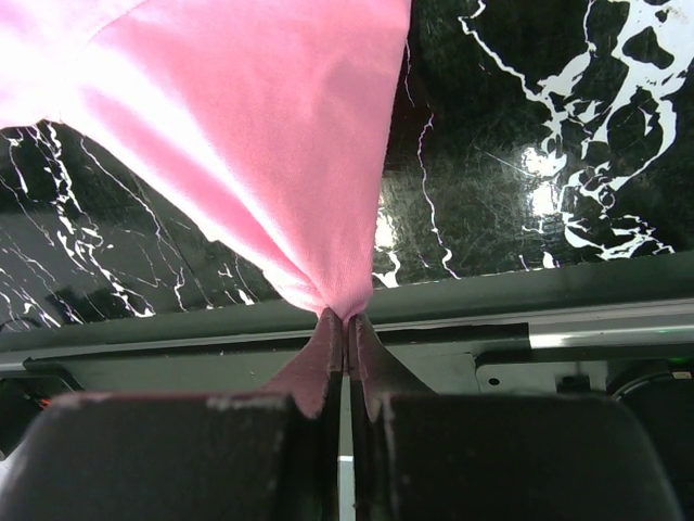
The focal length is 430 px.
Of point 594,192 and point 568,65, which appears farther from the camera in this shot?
point 594,192

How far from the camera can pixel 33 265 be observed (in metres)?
0.346

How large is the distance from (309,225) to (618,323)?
0.172 m

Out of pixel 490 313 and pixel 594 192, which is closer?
pixel 594 192

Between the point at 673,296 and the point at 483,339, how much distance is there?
9.6 centimetres

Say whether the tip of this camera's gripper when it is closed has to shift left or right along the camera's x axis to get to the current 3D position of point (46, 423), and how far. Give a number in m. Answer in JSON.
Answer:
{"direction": "left", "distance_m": 0.022}

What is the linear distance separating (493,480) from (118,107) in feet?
0.804

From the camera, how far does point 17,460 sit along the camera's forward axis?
31 mm

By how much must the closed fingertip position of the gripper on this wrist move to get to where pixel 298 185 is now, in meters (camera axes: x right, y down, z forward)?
(-0.019, -0.051, 0.020)

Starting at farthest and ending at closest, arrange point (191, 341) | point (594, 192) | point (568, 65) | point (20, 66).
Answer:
point (191, 341), point (20, 66), point (594, 192), point (568, 65)

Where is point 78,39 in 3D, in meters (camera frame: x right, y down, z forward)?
(-0.138, -0.114, 0.212)

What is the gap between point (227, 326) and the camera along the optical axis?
1.037 feet

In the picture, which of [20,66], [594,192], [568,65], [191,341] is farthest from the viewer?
[191,341]

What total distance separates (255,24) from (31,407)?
0.495 metres

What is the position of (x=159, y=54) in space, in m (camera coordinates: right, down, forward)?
(-0.090, -0.099, 0.197)

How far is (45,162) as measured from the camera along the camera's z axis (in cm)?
27.5

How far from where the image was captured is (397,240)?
22.8 centimetres

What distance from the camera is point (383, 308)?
0.857 feet

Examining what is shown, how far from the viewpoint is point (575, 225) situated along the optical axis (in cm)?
19.5

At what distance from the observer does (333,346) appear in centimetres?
10.7

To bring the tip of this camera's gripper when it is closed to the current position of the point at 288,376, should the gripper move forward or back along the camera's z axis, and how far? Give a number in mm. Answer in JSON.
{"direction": "back", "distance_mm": 59}

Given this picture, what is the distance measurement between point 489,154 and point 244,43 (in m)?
0.119

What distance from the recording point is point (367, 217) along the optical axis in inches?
6.49

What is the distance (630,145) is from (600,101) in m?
0.023

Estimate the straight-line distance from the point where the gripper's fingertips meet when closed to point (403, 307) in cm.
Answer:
11.2

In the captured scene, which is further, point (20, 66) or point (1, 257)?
point (1, 257)

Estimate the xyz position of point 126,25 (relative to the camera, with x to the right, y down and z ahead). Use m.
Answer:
(-0.107, -0.114, 0.200)
